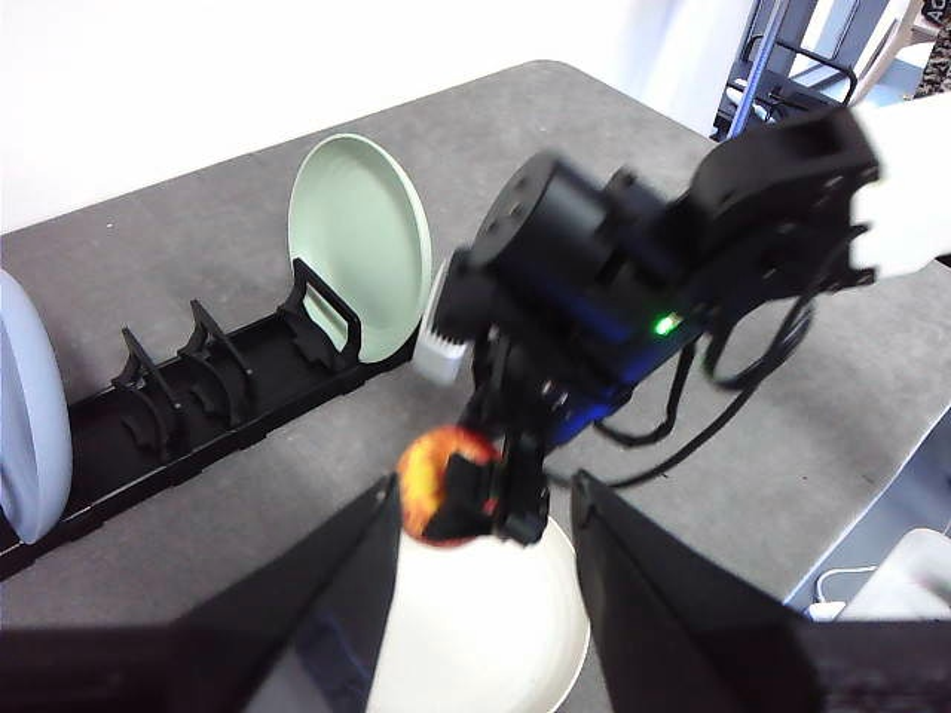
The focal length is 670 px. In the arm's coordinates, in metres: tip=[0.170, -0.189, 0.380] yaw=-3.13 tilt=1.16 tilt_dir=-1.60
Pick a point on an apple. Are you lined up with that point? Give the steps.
Apple: at (437, 477)
Spot straight below the gripper: below the picture
Offset right in the picture ≈ -0.009 m
Offset up in the picture ≈ 0.134 m
Picture right, in the arm's axes = (cos(yaw), sin(yaw)) = (cos(-3.13), sin(-3.13)) = (-1.000, -0.012)
Picture up, in the arm's axes = (-sin(yaw), cos(yaw)) = (0.012, -1.000)
Move = offset right × picture right + offset up × picture up = -0.009 × (-1.000, -0.012) + 0.134 × (0.012, -1.000) = (0.011, -0.134) m
Target = tip + move = (0.170, -0.189) + (0.011, -0.134) = (0.181, -0.323) m
Length of the move = √(0.011² + (-0.134)²) = 0.134 m
Lined up (within 0.02 m)? 0.134 ≥ 0.02, so no
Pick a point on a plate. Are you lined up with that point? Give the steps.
Plate: at (491, 640)
Spot straight below the gripper: below the picture
Offset right in the picture ≈ 0.035 m
Offset up in the picture ≈ 0.130 m
Picture right, in the arm's axes = (cos(yaw), sin(yaw)) = (cos(-3.13), sin(-3.13)) = (-1.000, -0.012)
Picture up, in the arm's axes = (-sin(yaw), cos(yaw)) = (0.012, -1.000)
Move = offset right × picture right + offset up × picture up = 0.035 × (-1.000, -0.012) + 0.130 × (0.012, -1.000) = (-0.033, -0.130) m
Target = tip + move = (0.170, -0.189) + (-0.033, -0.130) = (0.137, -0.319) m
Length of the move = √((-0.033)² + (-0.130)²) = 0.134 m
Lined up (within 0.02 m)? 0.134 ≥ 0.02, so no
